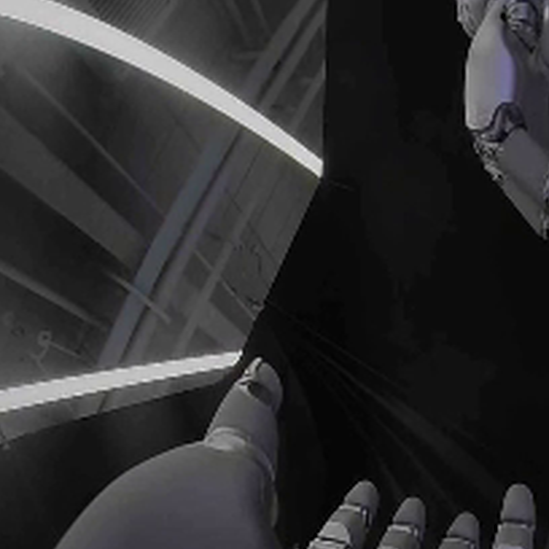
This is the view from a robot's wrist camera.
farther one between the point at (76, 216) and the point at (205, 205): point at (205, 205)
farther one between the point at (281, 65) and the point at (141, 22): point at (281, 65)
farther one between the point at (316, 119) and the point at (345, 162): point at (316, 119)
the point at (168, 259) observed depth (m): 2.6
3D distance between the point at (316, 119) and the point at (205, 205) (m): 1.0
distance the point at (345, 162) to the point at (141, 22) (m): 1.5
